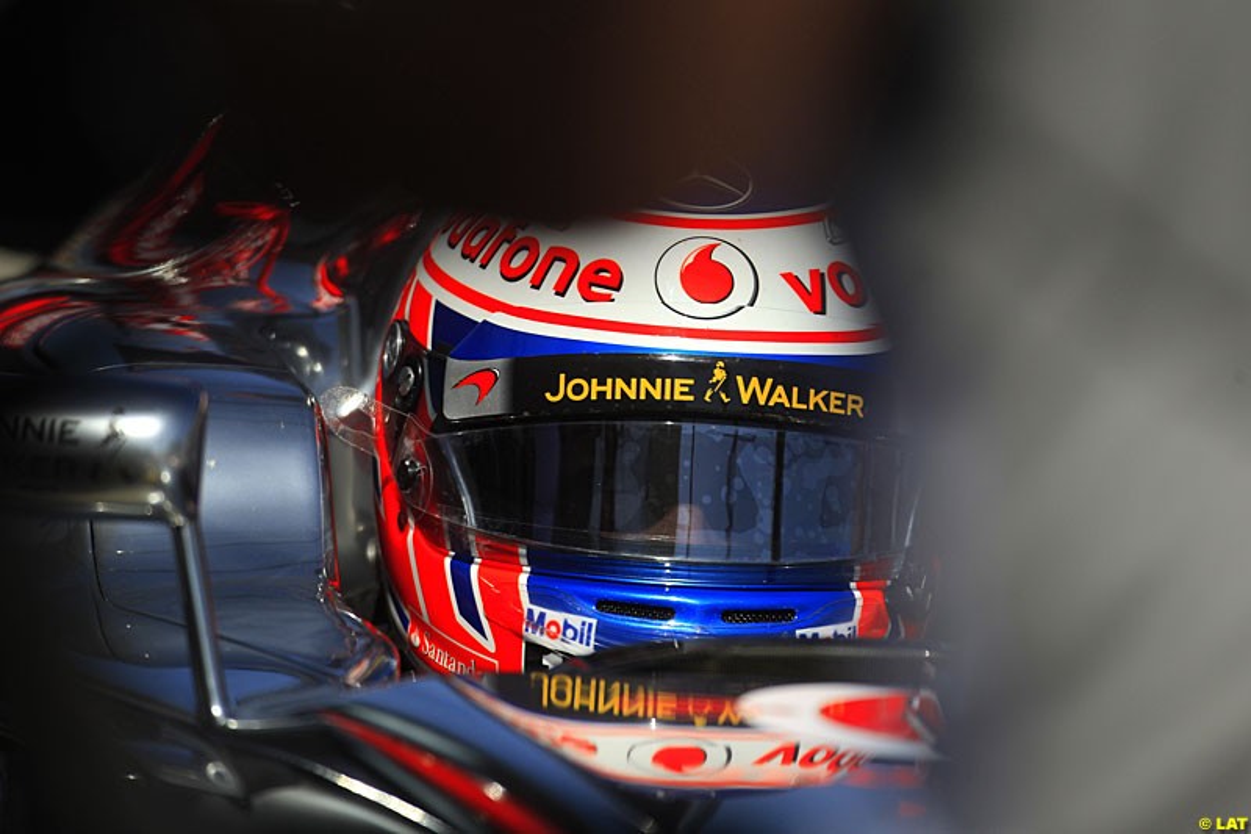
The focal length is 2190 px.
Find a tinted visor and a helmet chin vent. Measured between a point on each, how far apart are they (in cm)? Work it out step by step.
Tinted visor: pixel (673, 492), depth: about 102.1 cm
Helmet chin vent: pixel (635, 611), depth: about 103.2 cm
Gap in the image plane: about 5.9 cm
Depth gap = 103.2 - 102.1 = 1.1 cm
Distance = sqrt(gap in the image plane^2 + depth gap^2) = sqrt(5.9^2 + 1.1^2) = 6.0 cm
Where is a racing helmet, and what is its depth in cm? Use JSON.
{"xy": [637, 437], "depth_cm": 101.9}
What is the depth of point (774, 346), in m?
1.030
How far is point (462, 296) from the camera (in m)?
1.094
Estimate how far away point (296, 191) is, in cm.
110.7
